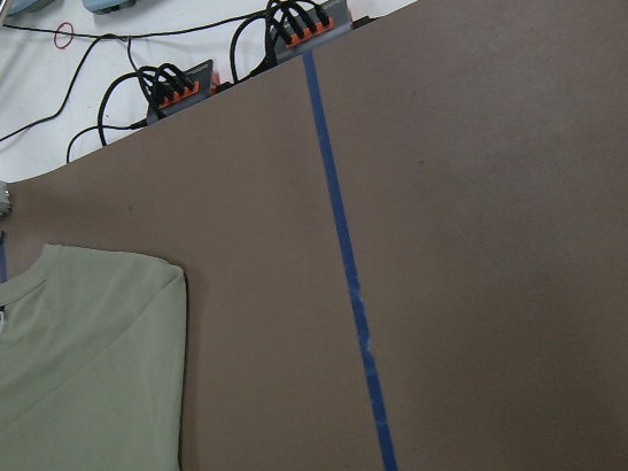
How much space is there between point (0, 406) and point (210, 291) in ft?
0.913

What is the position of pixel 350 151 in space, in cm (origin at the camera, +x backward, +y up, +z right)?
(-44.2, 7.0, 3.1)

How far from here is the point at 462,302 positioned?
0.382 meters

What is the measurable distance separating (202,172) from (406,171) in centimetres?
19.7

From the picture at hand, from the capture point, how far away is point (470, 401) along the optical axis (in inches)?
14.46

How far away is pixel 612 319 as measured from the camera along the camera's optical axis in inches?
13.40

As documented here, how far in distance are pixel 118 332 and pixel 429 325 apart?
0.297 metres

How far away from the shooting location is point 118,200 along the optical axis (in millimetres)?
540

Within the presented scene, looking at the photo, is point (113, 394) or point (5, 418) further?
point (5, 418)

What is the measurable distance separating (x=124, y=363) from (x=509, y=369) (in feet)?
1.119

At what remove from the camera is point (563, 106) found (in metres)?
0.378

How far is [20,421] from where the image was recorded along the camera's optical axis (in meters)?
0.538

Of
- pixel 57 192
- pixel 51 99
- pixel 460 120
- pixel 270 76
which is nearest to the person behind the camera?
pixel 460 120

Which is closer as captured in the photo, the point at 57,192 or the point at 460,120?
the point at 460,120

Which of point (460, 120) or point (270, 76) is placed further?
point (270, 76)

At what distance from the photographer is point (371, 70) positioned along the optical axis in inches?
17.62

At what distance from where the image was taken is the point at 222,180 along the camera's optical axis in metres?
0.491

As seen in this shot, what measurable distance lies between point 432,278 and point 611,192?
0.439 feet

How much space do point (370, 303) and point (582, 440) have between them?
0.169 m

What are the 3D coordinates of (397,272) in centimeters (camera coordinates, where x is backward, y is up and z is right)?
(-40.6, -2.9, 6.4)

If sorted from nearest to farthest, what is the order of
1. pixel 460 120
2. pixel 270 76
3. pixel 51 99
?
pixel 460 120, pixel 270 76, pixel 51 99

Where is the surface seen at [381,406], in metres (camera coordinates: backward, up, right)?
(-0.392, -0.127, 0.051)

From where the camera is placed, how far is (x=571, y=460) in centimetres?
33.5
